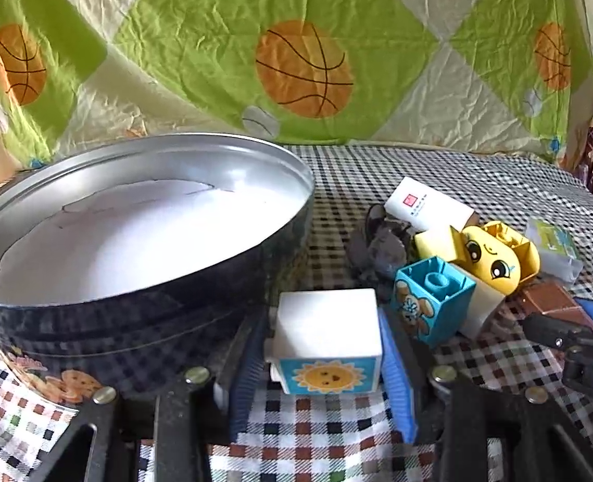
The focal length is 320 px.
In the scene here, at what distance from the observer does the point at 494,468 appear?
0.090 metres

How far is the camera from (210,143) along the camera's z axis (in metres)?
0.293

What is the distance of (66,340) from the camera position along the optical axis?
9.0 cm

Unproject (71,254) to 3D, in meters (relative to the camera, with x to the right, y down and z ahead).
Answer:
(-0.187, 0.012, 0.216)

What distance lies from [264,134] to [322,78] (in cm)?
13.2

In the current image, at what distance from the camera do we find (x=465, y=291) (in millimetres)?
142

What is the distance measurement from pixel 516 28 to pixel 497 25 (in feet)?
0.169

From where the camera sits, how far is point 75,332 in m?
0.090

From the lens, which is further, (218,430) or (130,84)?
(130,84)

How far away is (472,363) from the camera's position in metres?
0.147

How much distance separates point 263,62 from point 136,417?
0.469 metres

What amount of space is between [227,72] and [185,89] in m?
0.073

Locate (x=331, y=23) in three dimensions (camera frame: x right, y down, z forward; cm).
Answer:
(4.7, -32.6, 39.6)

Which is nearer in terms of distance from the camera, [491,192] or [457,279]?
[457,279]

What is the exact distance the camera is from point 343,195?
0.343 m

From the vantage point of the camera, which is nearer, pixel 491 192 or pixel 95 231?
pixel 95 231

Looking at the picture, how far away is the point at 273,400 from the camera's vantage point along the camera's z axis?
0.134 meters
